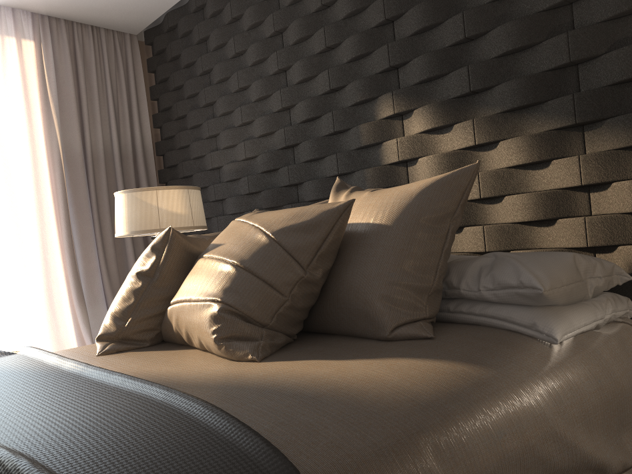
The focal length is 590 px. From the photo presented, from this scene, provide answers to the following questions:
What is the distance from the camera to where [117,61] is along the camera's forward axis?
4.33 metres

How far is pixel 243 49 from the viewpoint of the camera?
3.35 metres

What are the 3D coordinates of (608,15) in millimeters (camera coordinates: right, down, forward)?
(891, -676, 1710)

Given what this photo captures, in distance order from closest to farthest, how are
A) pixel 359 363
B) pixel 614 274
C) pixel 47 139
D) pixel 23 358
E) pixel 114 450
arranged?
pixel 114 450 < pixel 359 363 < pixel 614 274 < pixel 23 358 < pixel 47 139

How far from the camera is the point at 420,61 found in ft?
7.58

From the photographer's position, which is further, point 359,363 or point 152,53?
point 152,53

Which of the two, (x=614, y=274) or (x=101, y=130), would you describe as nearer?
(x=614, y=274)

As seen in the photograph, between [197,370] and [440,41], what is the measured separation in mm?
1554

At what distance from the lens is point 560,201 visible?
1.90 m

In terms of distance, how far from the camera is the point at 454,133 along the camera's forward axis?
223 cm

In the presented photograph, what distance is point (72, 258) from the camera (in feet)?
12.7

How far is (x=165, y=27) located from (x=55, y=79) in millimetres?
781

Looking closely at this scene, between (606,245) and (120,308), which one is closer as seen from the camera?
(606,245)

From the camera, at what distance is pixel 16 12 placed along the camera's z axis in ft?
12.7

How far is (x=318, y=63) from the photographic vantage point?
2852mm

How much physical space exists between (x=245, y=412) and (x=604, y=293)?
3.80 ft

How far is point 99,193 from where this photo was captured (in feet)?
13.6

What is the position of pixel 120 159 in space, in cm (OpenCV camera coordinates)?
(-134, -53, 421)

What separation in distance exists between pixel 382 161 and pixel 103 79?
8.47 feet

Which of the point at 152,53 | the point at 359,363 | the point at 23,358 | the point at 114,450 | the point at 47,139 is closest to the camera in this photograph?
the point at 114,450

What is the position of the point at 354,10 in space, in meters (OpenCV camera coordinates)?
(0.17, -1.00, 2.59)

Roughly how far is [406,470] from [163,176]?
364 cm

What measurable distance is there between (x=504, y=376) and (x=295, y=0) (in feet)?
7.55
